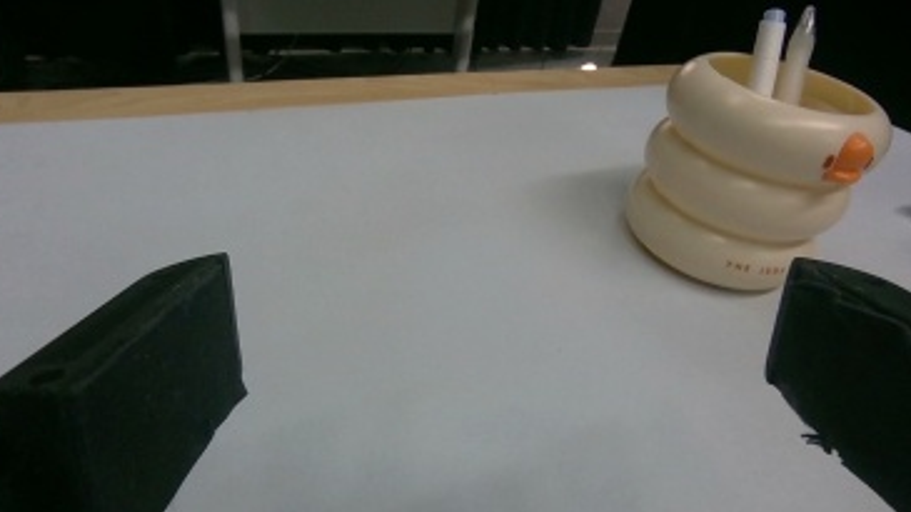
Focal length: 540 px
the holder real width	9.7 centimetres
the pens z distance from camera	28.3 centimetres
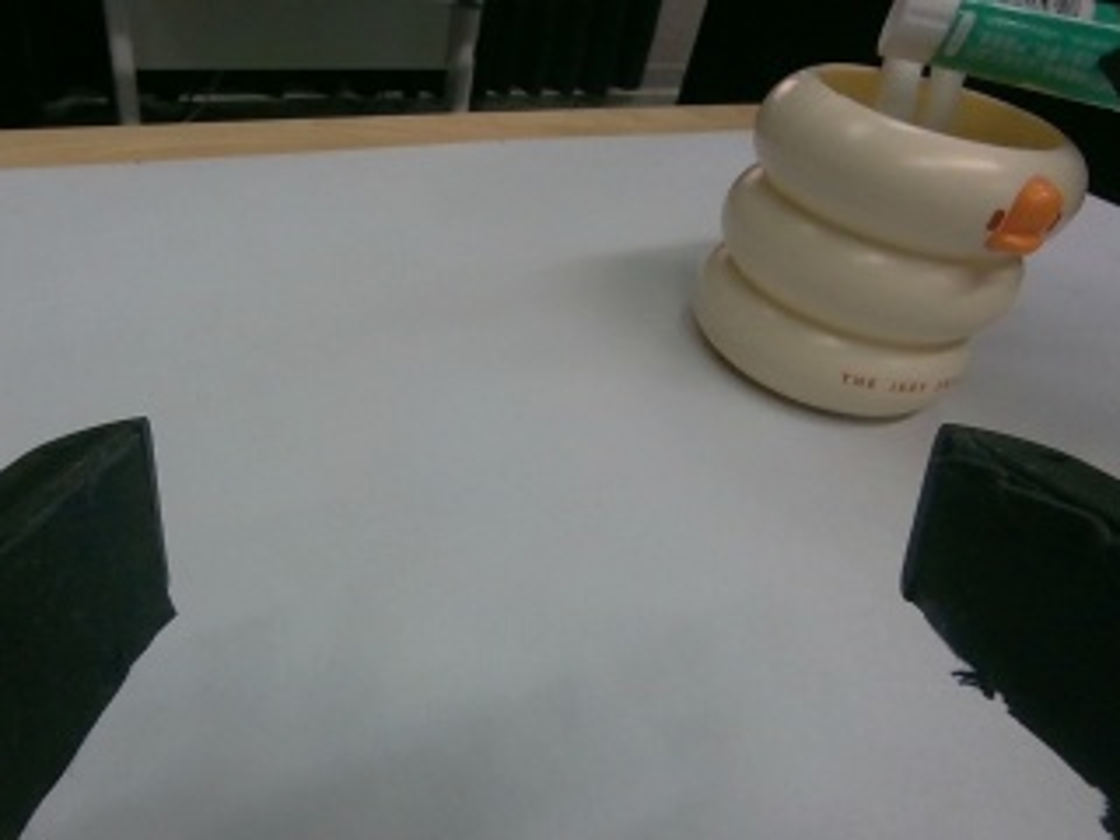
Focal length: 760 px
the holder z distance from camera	23.6 centimetres
